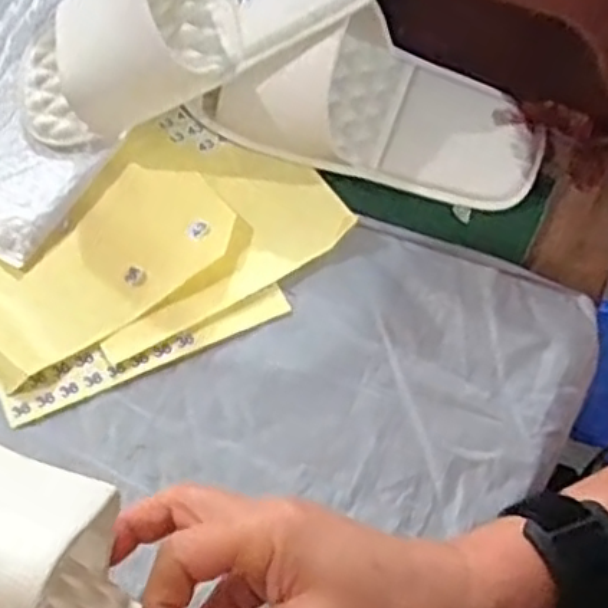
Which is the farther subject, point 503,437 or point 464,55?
point 464,55

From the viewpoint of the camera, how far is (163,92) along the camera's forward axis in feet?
1.650

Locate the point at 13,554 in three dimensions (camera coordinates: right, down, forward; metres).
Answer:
(-0.092, 0.079, 0.262)

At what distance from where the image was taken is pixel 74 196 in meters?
0.512

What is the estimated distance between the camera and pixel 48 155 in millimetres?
525

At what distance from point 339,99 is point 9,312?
241 mm

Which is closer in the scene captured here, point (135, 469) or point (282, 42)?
point (135, 469)

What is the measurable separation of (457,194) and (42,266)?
25.5 cm

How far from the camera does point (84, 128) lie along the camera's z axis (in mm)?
524

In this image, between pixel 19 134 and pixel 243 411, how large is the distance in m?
0.230

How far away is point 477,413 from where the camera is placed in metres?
0.472

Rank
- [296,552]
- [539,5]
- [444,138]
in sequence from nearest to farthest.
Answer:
1. [296,552]
2. [539,5]
3. [444,138]

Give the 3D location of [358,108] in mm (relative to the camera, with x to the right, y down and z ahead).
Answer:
(33, -122, 546)

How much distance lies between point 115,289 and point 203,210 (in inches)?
2.82

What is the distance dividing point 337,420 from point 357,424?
0.44 inches

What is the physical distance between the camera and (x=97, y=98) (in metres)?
0.502

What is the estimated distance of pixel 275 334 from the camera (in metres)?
0.488

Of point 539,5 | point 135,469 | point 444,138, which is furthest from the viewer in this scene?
point 444,138

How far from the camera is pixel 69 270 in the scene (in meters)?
0.498

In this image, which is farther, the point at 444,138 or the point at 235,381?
the point at 444,138

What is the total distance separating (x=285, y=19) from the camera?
49.6cm

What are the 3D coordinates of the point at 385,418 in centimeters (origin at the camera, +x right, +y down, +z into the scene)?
(4.4, 6.3, 46.8)

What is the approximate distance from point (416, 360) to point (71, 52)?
27.0 cm
